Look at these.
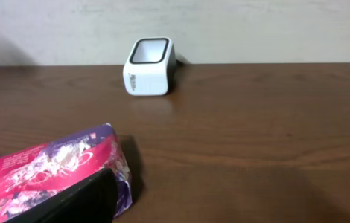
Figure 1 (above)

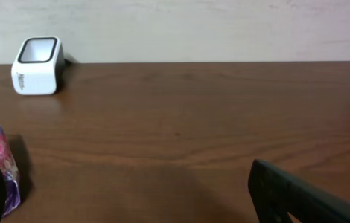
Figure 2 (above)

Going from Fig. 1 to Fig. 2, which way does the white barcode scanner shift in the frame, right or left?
left

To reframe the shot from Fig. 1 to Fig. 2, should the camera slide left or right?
right

